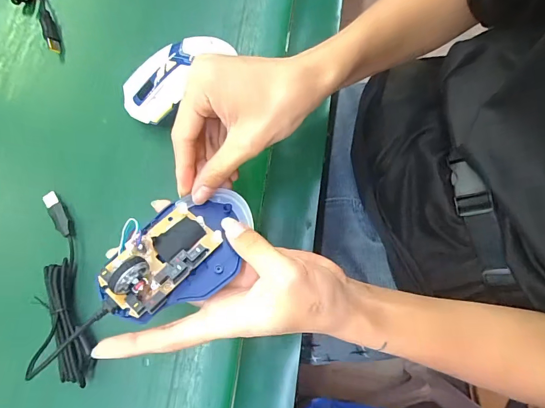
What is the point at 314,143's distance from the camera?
369 millimetres

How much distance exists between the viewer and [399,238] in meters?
0.377

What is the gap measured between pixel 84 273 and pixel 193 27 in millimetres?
284

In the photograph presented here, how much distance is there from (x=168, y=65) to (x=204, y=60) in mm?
110

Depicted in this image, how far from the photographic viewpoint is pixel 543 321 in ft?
1.060

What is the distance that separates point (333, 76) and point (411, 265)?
0.686 ft

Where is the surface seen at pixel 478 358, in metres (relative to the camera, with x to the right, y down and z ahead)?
(0.153, 0.115, 0.283)

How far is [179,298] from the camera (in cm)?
24.0

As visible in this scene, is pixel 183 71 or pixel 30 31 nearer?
pixel 183 71

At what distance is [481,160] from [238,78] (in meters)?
0.213

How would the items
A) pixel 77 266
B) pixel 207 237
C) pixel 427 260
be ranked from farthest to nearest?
pixel 427 260 > pixel 77 266 > pixel 207 237

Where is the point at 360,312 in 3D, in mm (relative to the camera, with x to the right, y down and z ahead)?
(61, 75, 258)

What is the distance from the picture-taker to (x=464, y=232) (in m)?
0.344

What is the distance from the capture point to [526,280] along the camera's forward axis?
1.060 ft

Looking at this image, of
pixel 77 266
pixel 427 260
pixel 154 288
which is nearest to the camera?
pixel 154 288

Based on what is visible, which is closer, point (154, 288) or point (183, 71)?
point (154, 288)

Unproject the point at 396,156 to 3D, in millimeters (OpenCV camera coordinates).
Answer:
(132, -52, 399)

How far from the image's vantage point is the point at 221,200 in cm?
28.5

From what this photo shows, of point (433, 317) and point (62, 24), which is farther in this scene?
point (62, 24)

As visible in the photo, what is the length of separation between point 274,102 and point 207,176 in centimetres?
7.2

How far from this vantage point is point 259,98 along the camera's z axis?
24.1 cm

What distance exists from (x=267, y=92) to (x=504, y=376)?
10.72 inches

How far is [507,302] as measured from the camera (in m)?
0.349
